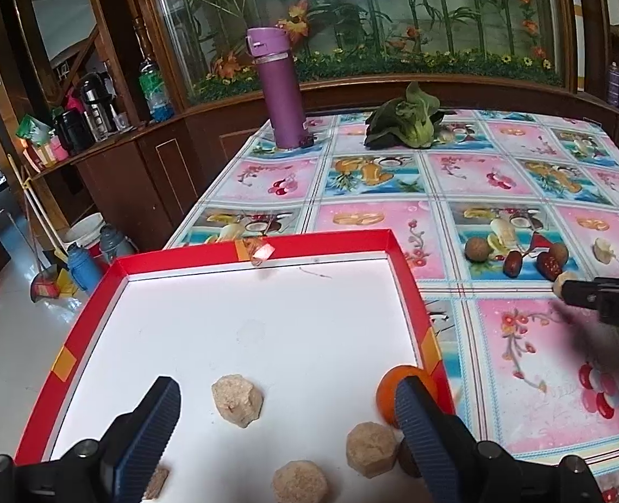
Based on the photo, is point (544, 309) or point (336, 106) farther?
point (336, 106)

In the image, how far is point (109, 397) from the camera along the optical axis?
0.191 m

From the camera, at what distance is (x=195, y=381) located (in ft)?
0.660

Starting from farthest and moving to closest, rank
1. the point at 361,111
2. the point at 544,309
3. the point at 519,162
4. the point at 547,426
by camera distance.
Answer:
1. the point at 361,111
2. the point at 519,162
3. the point at 544,309
4. the point at 547,426

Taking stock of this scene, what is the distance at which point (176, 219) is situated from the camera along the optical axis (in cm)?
154.2

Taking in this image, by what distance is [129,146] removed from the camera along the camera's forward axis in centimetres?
126.7

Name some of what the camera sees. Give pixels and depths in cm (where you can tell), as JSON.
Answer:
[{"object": "orange", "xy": [391, 393]}, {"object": "red-rimmed tray", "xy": [404, 285], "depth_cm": 24.1}]

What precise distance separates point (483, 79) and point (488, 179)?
1.083 meters

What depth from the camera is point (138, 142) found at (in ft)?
4.190

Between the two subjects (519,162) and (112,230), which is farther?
(112,230)

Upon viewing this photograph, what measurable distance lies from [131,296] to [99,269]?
148.5 centimetres

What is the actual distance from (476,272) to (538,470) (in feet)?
0.731

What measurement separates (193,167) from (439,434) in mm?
1594

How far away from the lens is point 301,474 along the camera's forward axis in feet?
0.404

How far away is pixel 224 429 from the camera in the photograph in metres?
0.170

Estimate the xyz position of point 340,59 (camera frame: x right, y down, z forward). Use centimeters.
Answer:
(14.1, -81.5, 124.3)

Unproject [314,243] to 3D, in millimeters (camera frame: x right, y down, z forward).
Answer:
(5, -7, 284)

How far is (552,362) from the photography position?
177 millimetres
